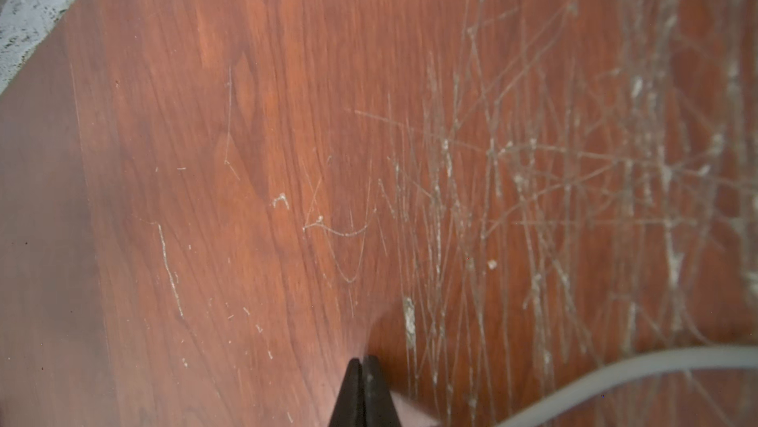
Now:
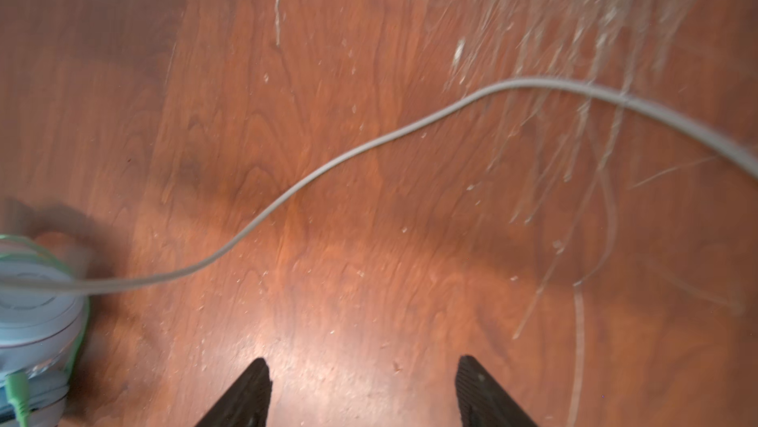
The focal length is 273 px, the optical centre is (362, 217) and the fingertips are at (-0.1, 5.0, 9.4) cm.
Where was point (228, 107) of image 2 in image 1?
[164, 399]
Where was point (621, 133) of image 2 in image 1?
out of view
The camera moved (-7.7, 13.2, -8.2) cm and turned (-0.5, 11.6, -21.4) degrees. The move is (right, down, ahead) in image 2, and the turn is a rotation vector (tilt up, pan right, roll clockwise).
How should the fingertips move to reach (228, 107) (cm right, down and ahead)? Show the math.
Same point in image 1: (164, 399)
Lens distortion: small
Without the rotation = (164, 399) rotated by (0.5, -11.6, 21.4) degrees = (-5, 322)
Parallax in x = -5 - 228 = -233 px
Pixels from centre = -5 - 362 = -367 px
Depth = (focal length * move right - pixels from centre * move ahead) / parallax = (273 * (-7.7) - (-367) * (-8.2)) / (-233) = (-2102.1 - 3009.4) / (-233) = -5111.5 / (-233) = 21.9 cm
Right of the camera ≈ -10.7 cm
Down from the camera ≈ -8.3 cm
Offset = (right, down, depth) - fingertips = (-10.7, -8.3, 21.9) - (-0.1, 5.0, 9.4) = (-10.6, -13.3, 12.5) cm
If I closed now, would that point be between the fingertips? no
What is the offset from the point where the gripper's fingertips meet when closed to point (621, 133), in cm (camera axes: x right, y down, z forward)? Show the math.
Same point in image 1: out of view, so can't triangulate
Estimated depth ≈ 14.8 cm
Right of the camera ≈ 14.2 cm
Down from the camera ≈ -4.3 cm
Offset = (right, down, depth) - fingertips = (14.2, -4.3, 14.8) - (-0.1, 5.0, 9.4) = (14.3, -9.3, 5.4) cm
If I closed now, would that point be between the fingertips? no
